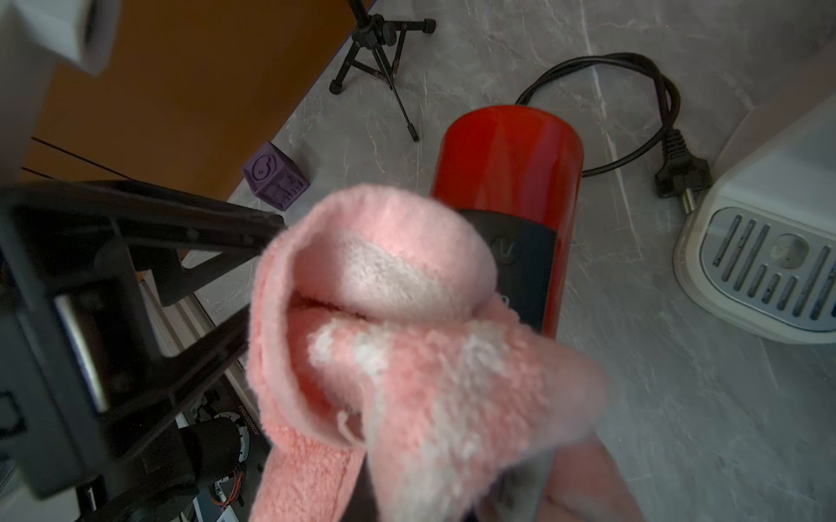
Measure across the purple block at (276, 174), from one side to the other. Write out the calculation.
Physical size ~ 6.3 cm
Edges: (256, 195), (291, 160)
Apparent size = sqrt((291 - 256)**2 + (195 - 160)**2) = 49 px
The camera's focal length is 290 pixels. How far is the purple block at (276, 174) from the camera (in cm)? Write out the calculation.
Depth = focal length * physical size / apparent size = 290 * 6.3 / 49 = 37.3 cm
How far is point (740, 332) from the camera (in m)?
0.248
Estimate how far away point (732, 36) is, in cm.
30.6
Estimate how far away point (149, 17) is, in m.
0.333
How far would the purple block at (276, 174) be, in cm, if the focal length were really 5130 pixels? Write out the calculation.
Depth = focal length * physical size / apparent size = 5130 * 6.3 / 49 = 659.6 cm
